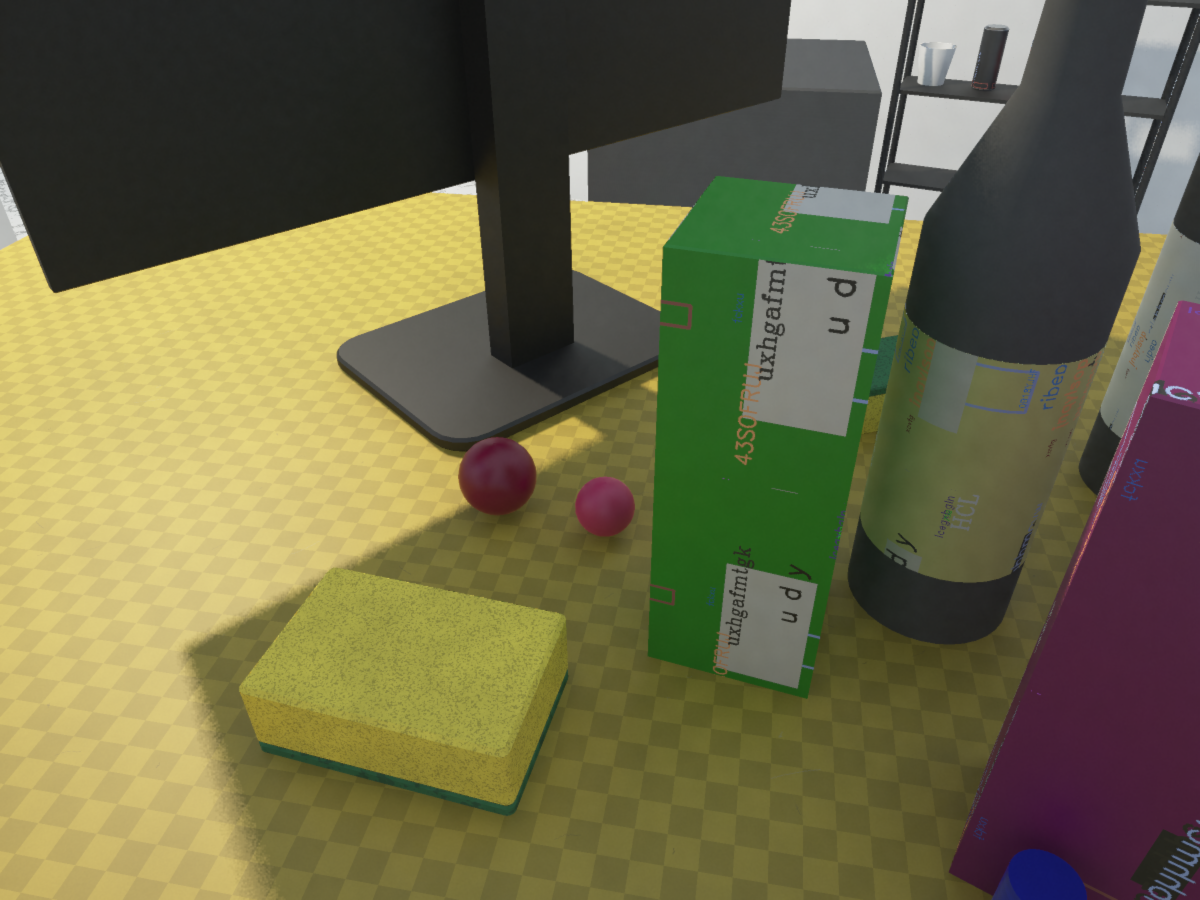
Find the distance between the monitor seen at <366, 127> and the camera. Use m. 0.481
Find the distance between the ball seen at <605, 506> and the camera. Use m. 0.451
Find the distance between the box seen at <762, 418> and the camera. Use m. 0.310
